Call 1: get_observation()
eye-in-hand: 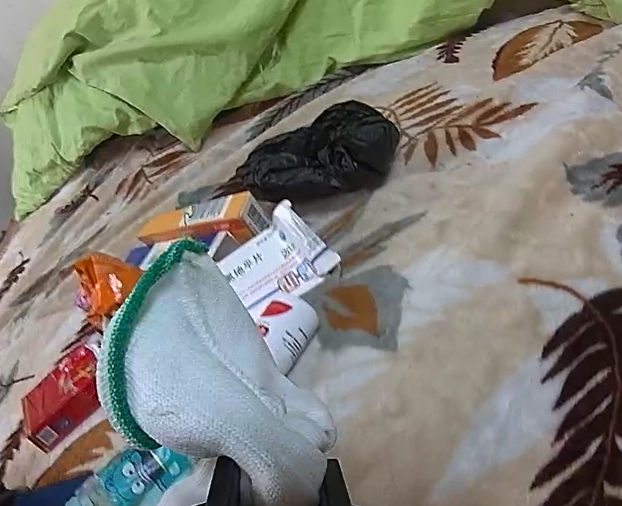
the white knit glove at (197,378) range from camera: 10.6cm.
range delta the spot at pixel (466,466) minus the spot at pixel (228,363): 4.5cm.
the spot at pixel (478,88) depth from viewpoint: 38.7cm.
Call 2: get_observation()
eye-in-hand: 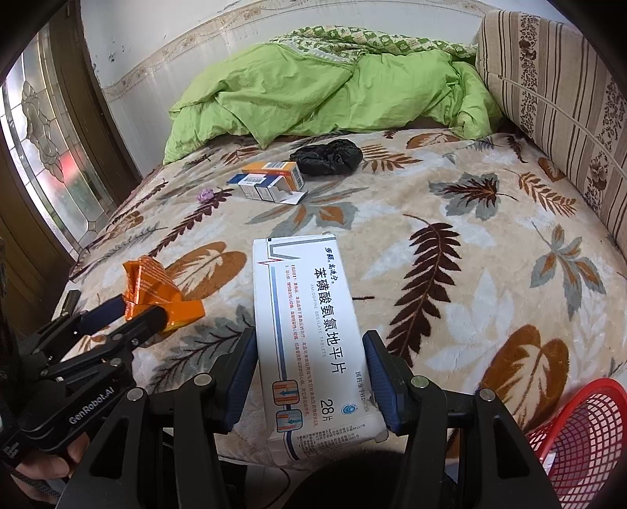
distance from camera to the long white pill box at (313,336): 11.2cm.
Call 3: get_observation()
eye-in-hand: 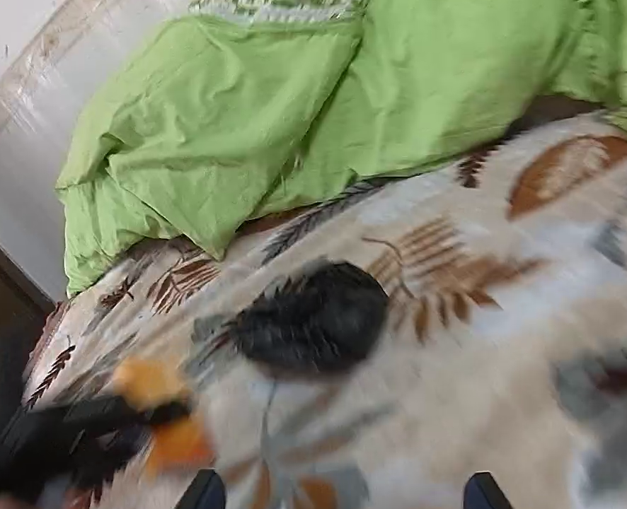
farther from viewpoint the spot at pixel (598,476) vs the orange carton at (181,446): The orange carton at (181,446).
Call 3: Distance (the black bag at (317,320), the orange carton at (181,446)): 13.5cm.
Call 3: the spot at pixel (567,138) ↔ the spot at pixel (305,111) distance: 30.2cm.
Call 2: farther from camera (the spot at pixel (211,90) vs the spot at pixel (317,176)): The spot at pixel (211,90).
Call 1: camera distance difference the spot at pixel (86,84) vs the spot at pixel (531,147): 28.2cm.
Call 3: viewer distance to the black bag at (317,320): 29.3cm.
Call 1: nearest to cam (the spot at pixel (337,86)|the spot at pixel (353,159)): The spot at pixel (353,159).
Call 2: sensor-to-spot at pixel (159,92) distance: 72.6cm.
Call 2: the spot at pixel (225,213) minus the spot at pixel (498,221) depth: 14.0cm.
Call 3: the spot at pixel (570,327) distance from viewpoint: 23.0cm.
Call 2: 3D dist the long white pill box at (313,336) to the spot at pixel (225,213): 32.5cm.
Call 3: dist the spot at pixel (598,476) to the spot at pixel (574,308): 11.4cm.
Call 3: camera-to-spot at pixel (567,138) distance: 41.1cm.
